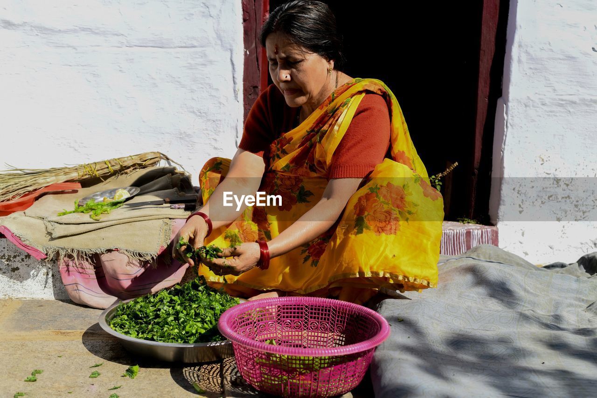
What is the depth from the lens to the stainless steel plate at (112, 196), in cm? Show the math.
Opposite edges: (79, 199), (139, 191)
True span parallel to the image plane ≈ 37.3 cm
Span in the image = √((139 - 79)² + (199 - 191)²) = 61 px
Focal length ≈ 560 px
Distance = focal length · true span / span in the image = 560 · 37.3 / 61 = 342.4 cm
